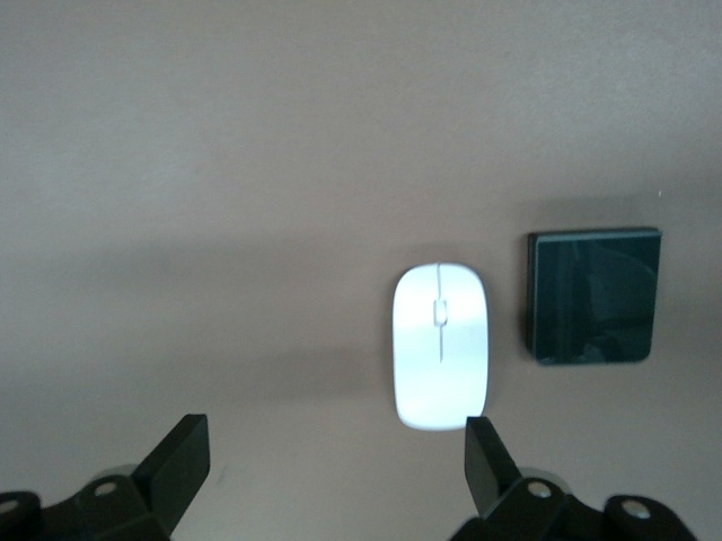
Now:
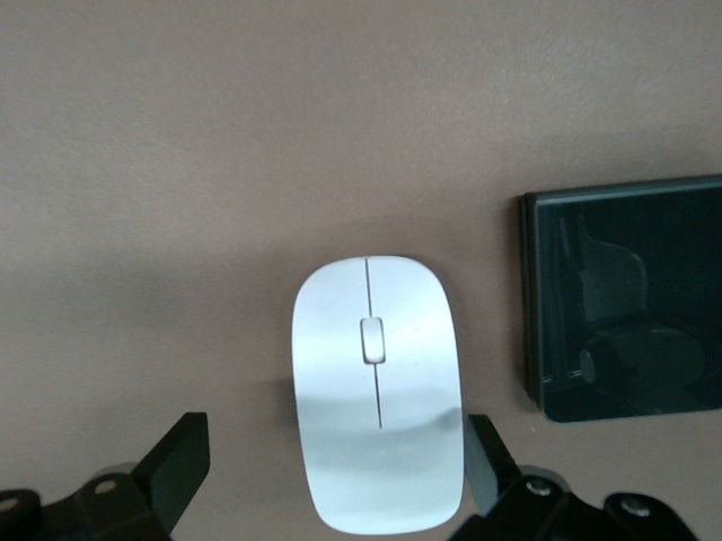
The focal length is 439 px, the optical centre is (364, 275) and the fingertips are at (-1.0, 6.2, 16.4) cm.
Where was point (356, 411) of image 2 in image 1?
[427, 351]
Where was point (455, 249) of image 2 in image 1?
[488, 261]
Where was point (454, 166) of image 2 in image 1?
[490, 213]
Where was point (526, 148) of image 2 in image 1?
[532, 204]
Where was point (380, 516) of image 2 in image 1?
[437, 414]
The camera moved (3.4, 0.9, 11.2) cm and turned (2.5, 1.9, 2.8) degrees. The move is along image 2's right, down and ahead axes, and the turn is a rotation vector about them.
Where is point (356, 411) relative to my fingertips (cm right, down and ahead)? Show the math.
In image 1: (427, 351)
Lens distortion: small
Without the rotation = (427, 351) rotated by (-2.5, -1.9, -2.8) degrees = (417, 368)
Shift in x = 417 - 356 = 61 px
Pixels from centre = 417 - 364 = 53 px
Depth = (focal length * move right - pixels from centre * move ahead) / shift = (439 * 3.4 - 53 * 11.2) / 61 = (1492.6 - 593.6) / 61 = 899 / 61 = 14.7 cm
Right of the camera = (x - centre x) * depth / focal length = (356 - 364) * 14.7 / 439 = -0.3 cm
Down from the camera = (y - centre y) * depth / focal length = (411 - 275) * 14.7 / 439 = 4.6 cm
From the fingertips = (right, down, depth) - fingertips = (-0.3, 4.6, 14.7) - (-1.0, 6.2, 16.4) = (0.7, -1.6, -1.7) cm
Would the fingertips close on that exact spot? maybe
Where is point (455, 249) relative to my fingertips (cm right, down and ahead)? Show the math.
In image 1: (488, 261)
Lens distortion: small, but the point shifts too little to triangulate reliably
Estimated depth ≈ 16.0 cm
Right of the camera = (x - centre x) * depth / focal length = (455 - 364) * 16.0 / 439 = 3.3 cm
Down from the camera = (y - centre y) * depth / focal length = (249 - 275) * 16.0 / 439 = -0.9 cm
From the fingertips = (right, down, depth) - fingertips = (3.3, -0.9, 16.0) - (-1.0, 6.2, 16.4) = (4.3, -7.1, -0.4) cm
Would the fingertips close on that exact spot? no
